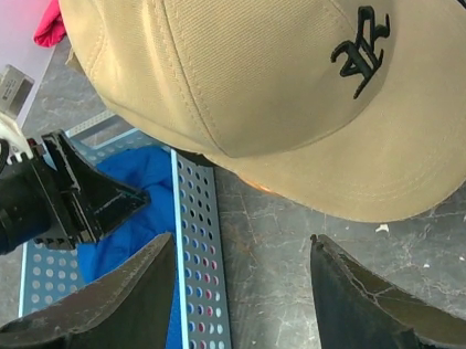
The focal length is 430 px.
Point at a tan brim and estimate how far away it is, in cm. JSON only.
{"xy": [385, 168], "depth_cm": 26.3}
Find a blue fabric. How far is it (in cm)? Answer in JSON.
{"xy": [143, 168], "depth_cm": 46.9}
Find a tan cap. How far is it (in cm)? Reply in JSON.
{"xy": [305, 60], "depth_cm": 19.7}
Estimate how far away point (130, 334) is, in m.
0.09
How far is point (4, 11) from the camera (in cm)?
70.7
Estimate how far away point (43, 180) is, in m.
0.34
